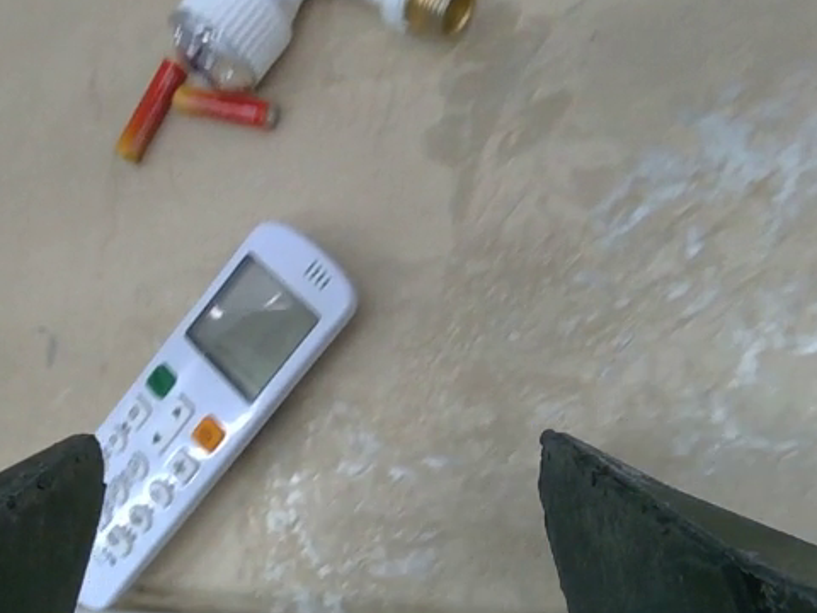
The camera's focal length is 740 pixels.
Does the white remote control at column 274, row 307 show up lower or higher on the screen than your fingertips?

Higher

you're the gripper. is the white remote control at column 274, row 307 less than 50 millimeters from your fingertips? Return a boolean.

False

